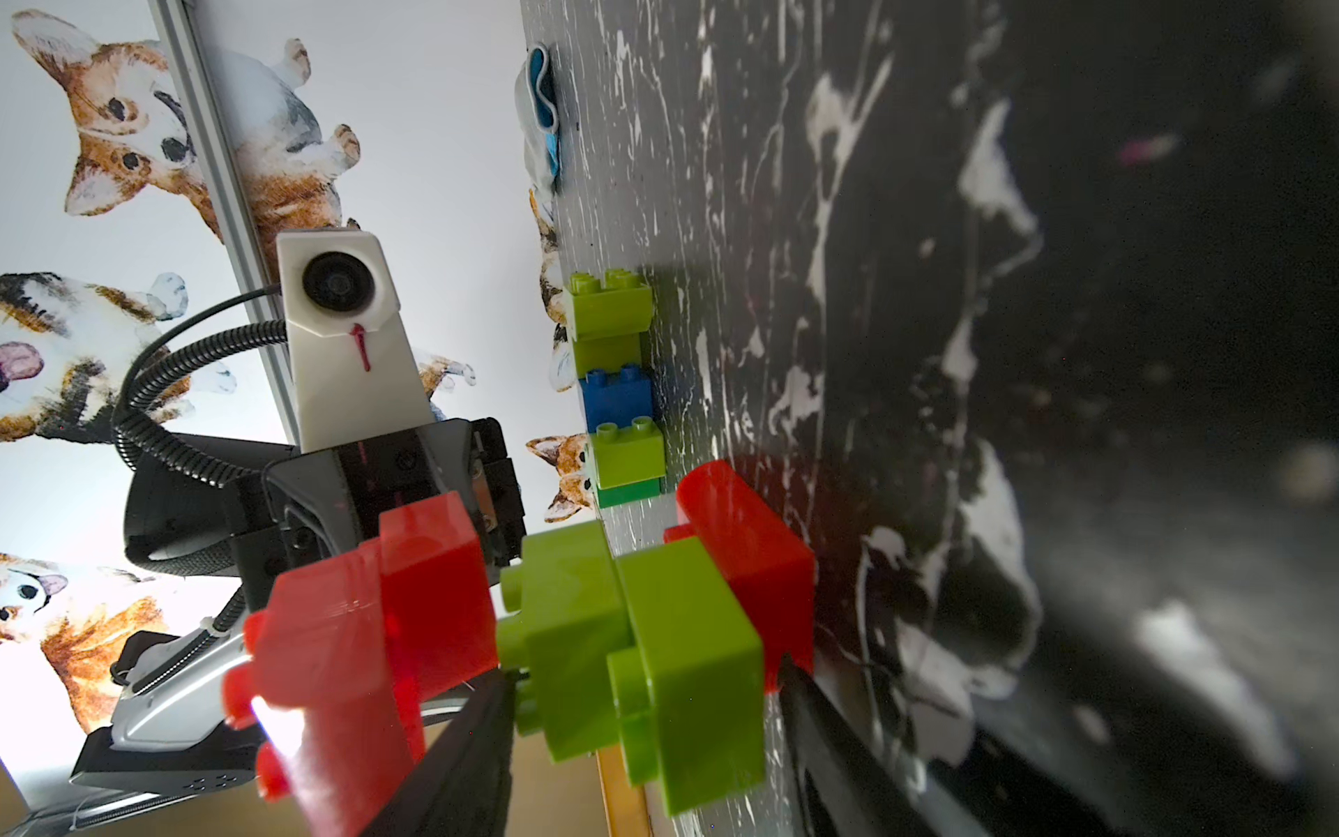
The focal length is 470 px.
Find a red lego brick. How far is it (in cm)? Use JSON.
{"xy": [760, 553], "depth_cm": 9.4}
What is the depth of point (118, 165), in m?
0.623
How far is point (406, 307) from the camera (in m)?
0.720
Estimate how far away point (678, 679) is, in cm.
7.3
